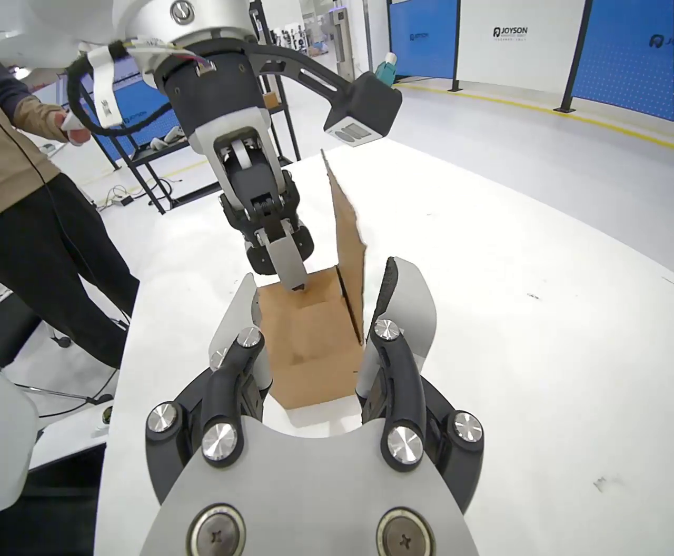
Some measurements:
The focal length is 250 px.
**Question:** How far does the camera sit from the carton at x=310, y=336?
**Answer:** 170 mm.

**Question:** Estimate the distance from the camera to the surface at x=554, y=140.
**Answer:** Somewhere near 1696 mm.

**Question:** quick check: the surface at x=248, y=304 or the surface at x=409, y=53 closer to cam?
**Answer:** The closer one is the surface at x=248, y=304.

